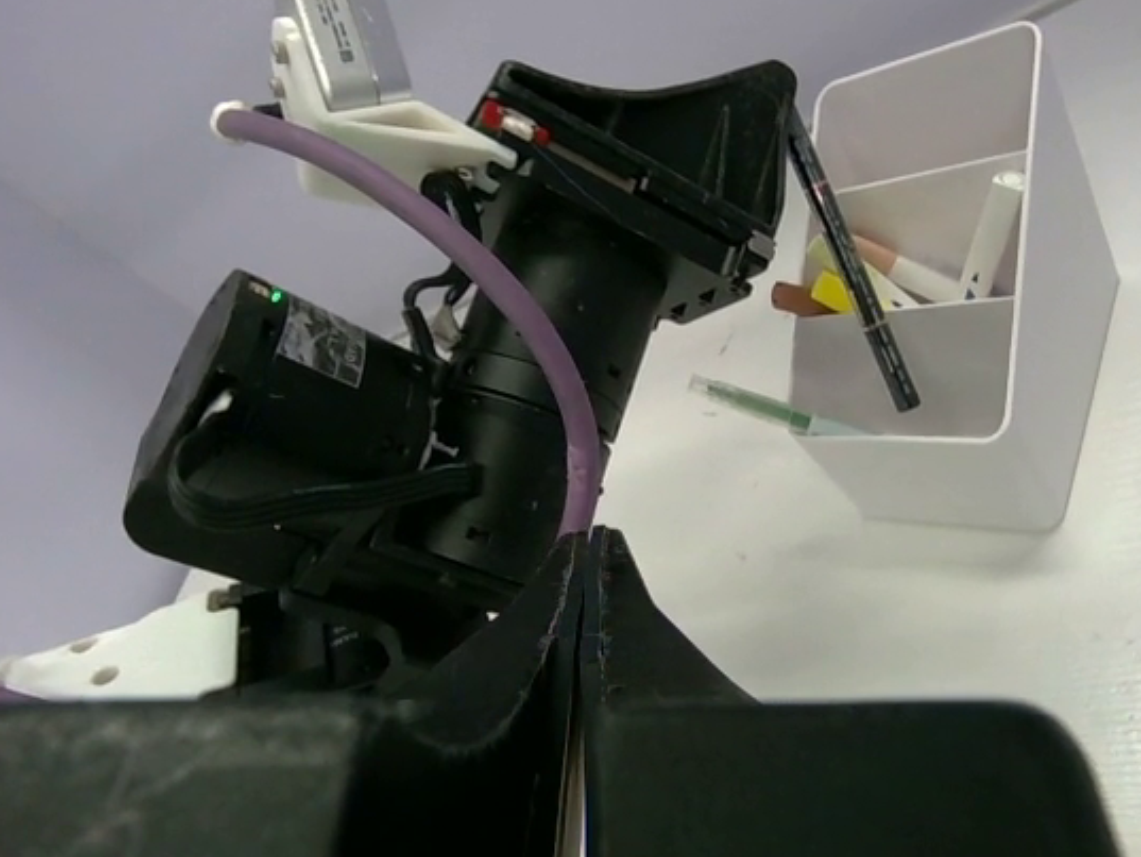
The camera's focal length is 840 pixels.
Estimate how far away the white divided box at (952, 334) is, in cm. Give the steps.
Actual size ≈ 19.3 cm
Edge pixels: (935, 522), (981, 37)
Size in the image = √((981 − 935)² + (522 − 37)²) = 487 px
Distance from the camera = focal length × actual size ÷ size in the image = 840 × 19.3 ÷ 487 = 33.3 cm
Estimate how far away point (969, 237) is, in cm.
33.9
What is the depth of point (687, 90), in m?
0.27
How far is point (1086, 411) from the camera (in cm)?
34.9
